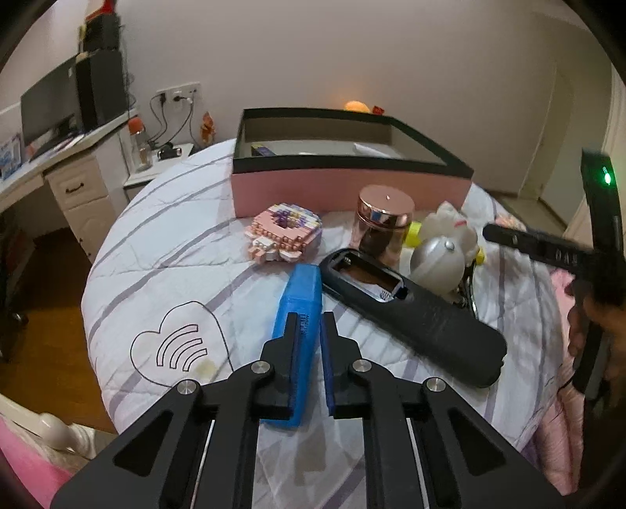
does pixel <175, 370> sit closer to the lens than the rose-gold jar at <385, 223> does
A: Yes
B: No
A
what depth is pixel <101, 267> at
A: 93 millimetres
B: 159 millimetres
B
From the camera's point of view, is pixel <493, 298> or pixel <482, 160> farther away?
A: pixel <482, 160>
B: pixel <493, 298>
A
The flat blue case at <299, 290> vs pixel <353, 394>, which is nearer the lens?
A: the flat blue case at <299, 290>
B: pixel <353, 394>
B
